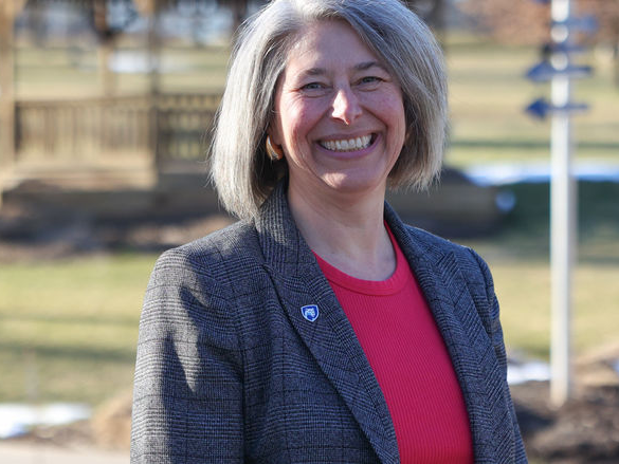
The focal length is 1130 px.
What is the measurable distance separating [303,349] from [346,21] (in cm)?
66

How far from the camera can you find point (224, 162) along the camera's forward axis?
2.37 m

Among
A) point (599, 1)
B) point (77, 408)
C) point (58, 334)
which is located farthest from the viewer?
point (599, 1)

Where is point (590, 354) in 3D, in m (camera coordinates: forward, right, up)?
(8.36, 2.09, -0.91)

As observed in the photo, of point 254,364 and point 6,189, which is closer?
point 254,364

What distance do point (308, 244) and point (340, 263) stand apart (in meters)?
0.08

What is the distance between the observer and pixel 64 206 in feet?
49.6

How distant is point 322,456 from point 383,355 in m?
0.28

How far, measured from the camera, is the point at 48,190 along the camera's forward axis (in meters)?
15.2

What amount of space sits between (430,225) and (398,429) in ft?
41.1

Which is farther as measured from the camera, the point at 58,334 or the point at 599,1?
the point at 599,1

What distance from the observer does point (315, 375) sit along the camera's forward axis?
2068 mm

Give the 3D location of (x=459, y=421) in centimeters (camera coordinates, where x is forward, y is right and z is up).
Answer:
(225, 30, -38)

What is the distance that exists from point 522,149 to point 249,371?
22.8 meters

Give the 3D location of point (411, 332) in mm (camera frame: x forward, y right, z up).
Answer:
(2287, 206, -203)

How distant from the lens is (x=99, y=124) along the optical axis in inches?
634

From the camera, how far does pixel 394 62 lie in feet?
7.48

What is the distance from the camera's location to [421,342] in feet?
7.50

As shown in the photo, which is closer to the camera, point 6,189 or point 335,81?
point 335,81

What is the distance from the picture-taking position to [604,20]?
3243cm

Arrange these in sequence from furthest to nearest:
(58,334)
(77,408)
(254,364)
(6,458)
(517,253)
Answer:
(517,253)
(58,334)
(77,408)
(6,458)
(254,364)

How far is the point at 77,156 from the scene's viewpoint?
16.0 metres

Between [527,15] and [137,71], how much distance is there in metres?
19.2
